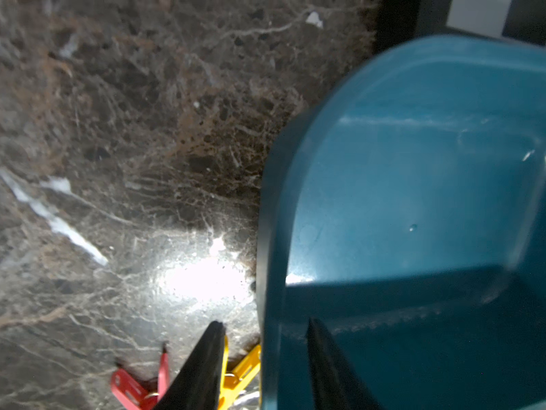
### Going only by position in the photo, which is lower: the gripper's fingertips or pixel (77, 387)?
pixel (77, 387)

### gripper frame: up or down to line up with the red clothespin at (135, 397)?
down

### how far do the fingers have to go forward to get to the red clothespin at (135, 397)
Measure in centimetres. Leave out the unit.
1.0

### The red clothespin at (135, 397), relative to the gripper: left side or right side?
left

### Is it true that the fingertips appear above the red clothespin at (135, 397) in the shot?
yes

